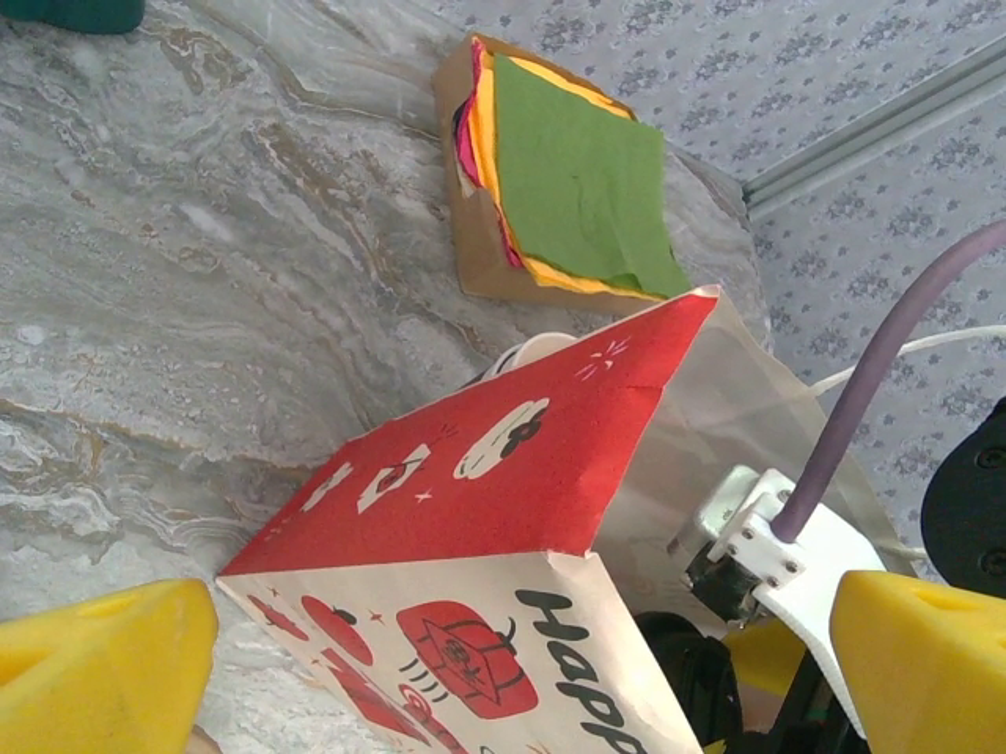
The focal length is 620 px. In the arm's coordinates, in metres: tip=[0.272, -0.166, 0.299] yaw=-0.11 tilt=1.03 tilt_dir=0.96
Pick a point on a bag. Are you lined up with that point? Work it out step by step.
Bag: at (459, 572)
Where the gripper would land if lowered straight down: (152, 628)
Gap right in the image ~ 0.030 m
Gap up in the image ~ 0.012 m
Image right, in the arm's axes = (cos(yaw), sin(yaw)) = (cos(-0.11), sin(-0.11)) = (0.994, -0.110)
Image up, in the arm's axes = (-sin(yaw), cos(yaw)) = (0.110, 0.994)
Move = gap right * image right + gap up * image up = 0.030 * (0.994, -0.110) + 0.012 * (0.110, 0.994) = (0.031, 0.009) m
Target = tip + move = (0.272, -0.166) + (0.031, 0.009) = (0.303, -0.157) m
Length of the move = sqrt(0.031**2 + 0.009**2) = 0.032 m
Lined up (within 0.02 m)? 0.032 >= 0.02, so no
